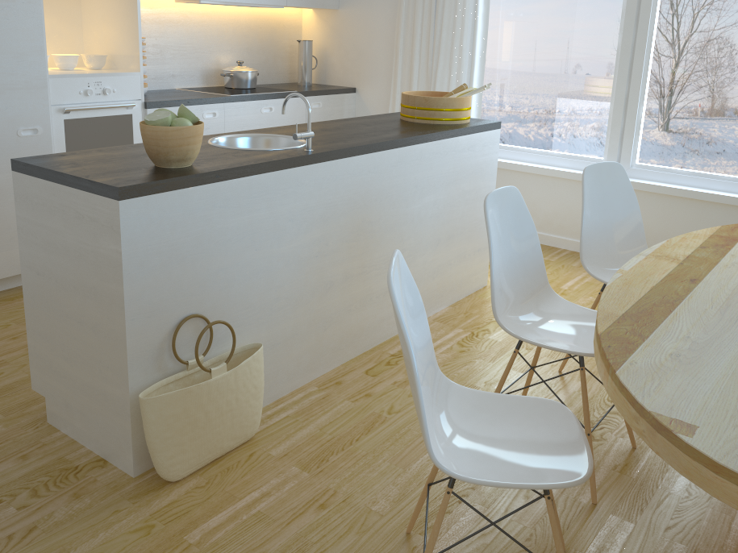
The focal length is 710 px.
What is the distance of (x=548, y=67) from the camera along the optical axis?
4.74m

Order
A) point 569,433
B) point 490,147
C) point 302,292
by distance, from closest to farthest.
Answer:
point 569,433 < point 302,292 < point 490,147

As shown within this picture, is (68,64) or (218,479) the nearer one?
(218,479)

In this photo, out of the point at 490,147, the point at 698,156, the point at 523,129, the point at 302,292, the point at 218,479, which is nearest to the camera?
the point at 218,479

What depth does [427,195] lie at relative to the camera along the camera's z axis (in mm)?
3391

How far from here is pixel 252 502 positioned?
7.36 feet

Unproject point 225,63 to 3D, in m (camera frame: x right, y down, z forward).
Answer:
(-1.08, -1.60, 5.24)

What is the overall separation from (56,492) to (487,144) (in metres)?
2.59

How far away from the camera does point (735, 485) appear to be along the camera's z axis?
122 centimetres

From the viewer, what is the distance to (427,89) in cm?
514

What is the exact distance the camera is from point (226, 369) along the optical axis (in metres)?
2.35

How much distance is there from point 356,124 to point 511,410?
6.50ft

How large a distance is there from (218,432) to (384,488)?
1.86 ft

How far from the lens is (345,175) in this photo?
2847 millimetres

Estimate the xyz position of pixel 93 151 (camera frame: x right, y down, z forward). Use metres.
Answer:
(-0.99, -0.45, 2.52)

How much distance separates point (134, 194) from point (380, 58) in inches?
147

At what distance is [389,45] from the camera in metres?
5.34

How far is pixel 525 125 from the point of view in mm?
4950

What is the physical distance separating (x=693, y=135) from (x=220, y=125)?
296 cm

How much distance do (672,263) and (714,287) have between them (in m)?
0.22

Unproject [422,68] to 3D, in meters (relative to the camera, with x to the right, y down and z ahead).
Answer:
(0.39, -1.52, 5.12)

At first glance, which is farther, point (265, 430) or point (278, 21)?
point (278, 21)

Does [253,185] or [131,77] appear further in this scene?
[131,77]
